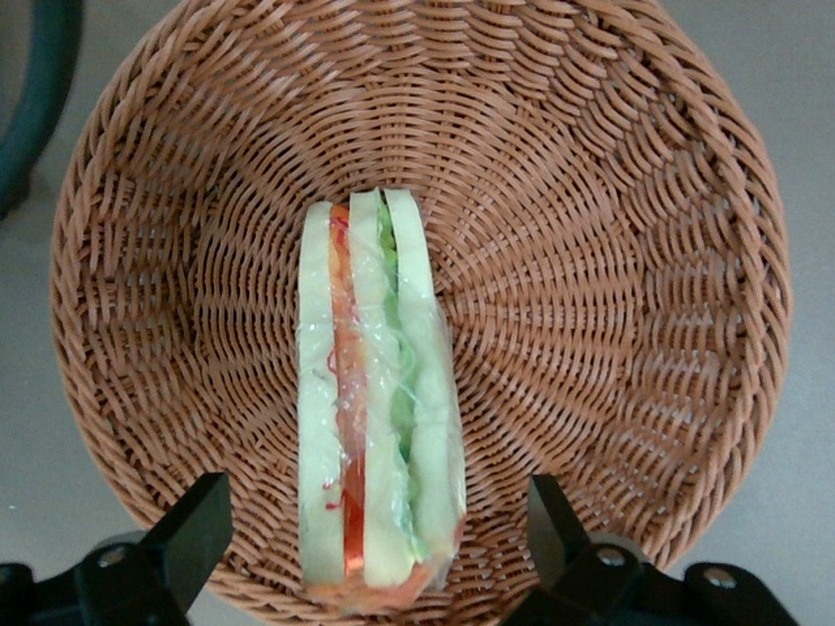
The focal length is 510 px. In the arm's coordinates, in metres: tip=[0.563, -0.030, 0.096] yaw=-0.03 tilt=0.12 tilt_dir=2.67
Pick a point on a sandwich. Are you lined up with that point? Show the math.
Sandwich: at (372, 417)
Spot straight below the gripper: (383, 481)
Error right in the picture ≈ -0.003 m
Error up in the picture ≈ 0.023 m
Picture right, in the arm's axes = (cos(yaw), sin(yaw)) = (cos(-0.03), sin(-0.03)) = (1.000, -0.030)
Picture up, in the arm's axes = (-sin(yaw), cos(yaw)) = (0.030, 1.000)
Move = error right * picture right + error up * picture up = -0.003 * (1.000, -0.030) + 0.023 * (0.030, 1.000) = (-0.002, 0.023) m
Goal = tip + move = (0.563, -0.030) + (-0.002, 0.023) = (0.561, -0.007) m
Distance to move = sqrt((-0.002)^2 + 0.023^2) = 0.023 m
Lined up (within 0.02 m)? 0.023 >= 0.02, so no
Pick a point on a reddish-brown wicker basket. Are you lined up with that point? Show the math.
Reddish-brown wicker basket: at (626, 261)
Spot straight below the gripper: (383, 481)
Error right in the picture ≈ 0.097 m
Error up in the picture ≈ 0.070 m
Picture right, in the arm's axes = (cos(yaw), sin(yaw)) = (cos(-0.03), sin(-0.03)) = (1.000, -0.030)
Picture up, in the arm's axes = (-sin(yaw), cos(yaw)) = (0.030, 1.000)
Move = error right * picture right + error up * picture up = 0.097 * (1.000, -0.030) + 0.070 * (0.030, 1.000) = (0.099, 0.067) m
Goal = tip + move = (0.563, -0.030) + (0.099, 0.067) = (0.662, 0.037) m
Distance to move = sqrt(0.099^2 + 0.067^2) = 0.120 m
Lined up (within 0.02 m)? 0.120 >= 0.02, so no
